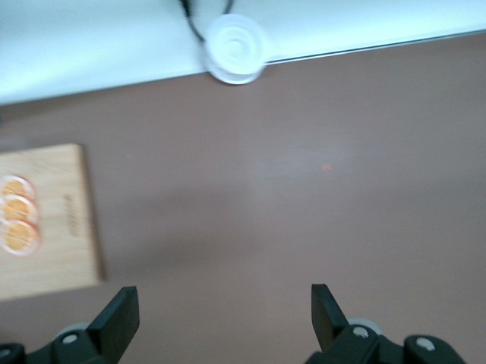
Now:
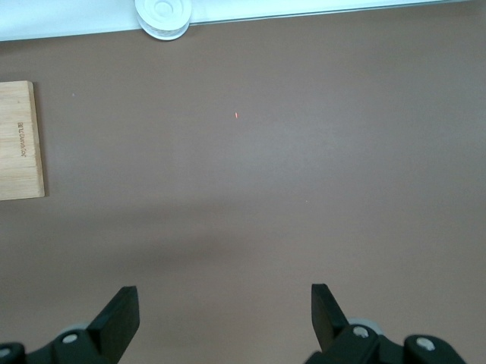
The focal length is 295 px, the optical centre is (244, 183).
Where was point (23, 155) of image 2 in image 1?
[73, 234]
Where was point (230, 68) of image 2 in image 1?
[315, 112]
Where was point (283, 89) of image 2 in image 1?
[378, 132]
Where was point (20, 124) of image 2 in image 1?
[67, 197]
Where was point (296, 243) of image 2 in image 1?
[407, 313]
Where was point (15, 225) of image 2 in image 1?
[66, 319]
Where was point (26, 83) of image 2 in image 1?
[71, 146]
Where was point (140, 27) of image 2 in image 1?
[207, 70]
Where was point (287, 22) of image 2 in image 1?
[376, 55]
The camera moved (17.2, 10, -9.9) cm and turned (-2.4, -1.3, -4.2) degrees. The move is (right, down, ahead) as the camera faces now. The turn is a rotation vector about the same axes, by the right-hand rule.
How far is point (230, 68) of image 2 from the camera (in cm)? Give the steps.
In image 1: (315, 112)
Lens distortion: small
Corrected for the turn = (315, 112) rotated by (2.4, 1.3, 4.2) degrees = (328, 104)
Disparity in x = 328 - 230 = 98 px
Pixels from centre = 328 - 244 = 84 px
Depth = (focal length * move right - pixels from centre * move ahead) / disparity = (295 * 17.2 - 84 * (-9.9)) / 98 = (5074 - (-831.6)) / 98 = 5905.6 / 98 = 60.3 cm
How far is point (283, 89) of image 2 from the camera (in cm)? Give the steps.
In image 1: (378, 132)
Lens distortion: small
Corrected for the turn = (378, 132) rotated by (2.4, 1.3, 4.2) degrees = (391, 129)
Disparity in x = 391 - 283 = 108 px
Pixels from centre = 391 - 244 = 147 px
Depth = (focal length * move right - pixels from centre * move ahead) / disparity = (295 * 17.2 - 147 * (-9.9)) / 108 = (5074 - (-1455.3)) / 108 = 6529.3 / 108 = 60.5 cm
